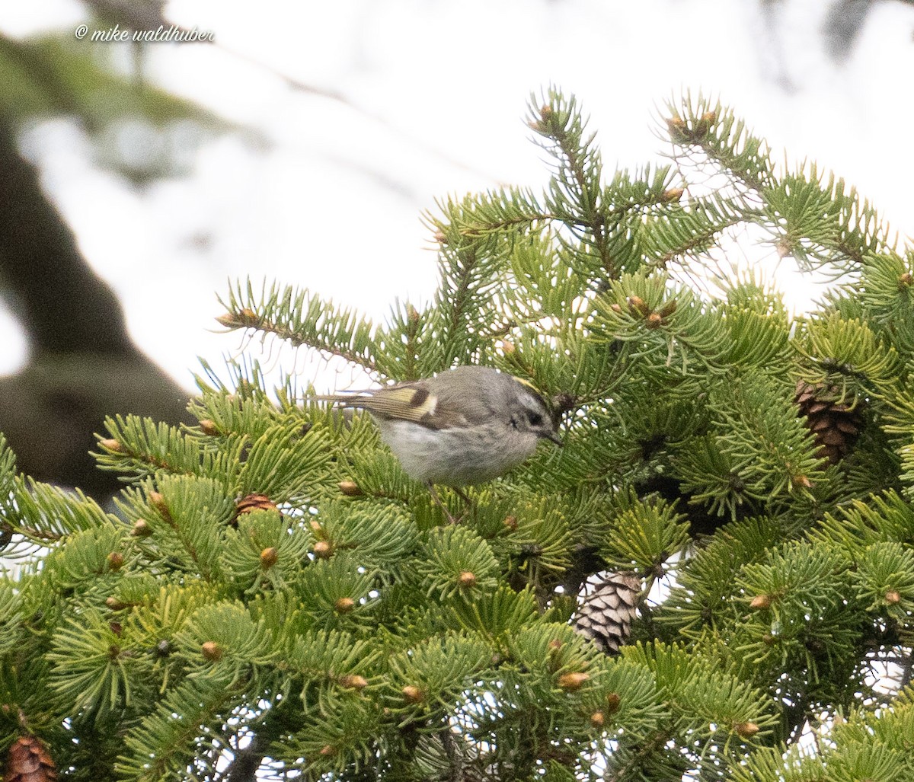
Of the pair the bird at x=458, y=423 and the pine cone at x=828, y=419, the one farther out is the bird.
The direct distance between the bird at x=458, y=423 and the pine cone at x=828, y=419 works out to 17.3 cm.
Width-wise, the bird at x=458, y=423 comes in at 4.8 cm.
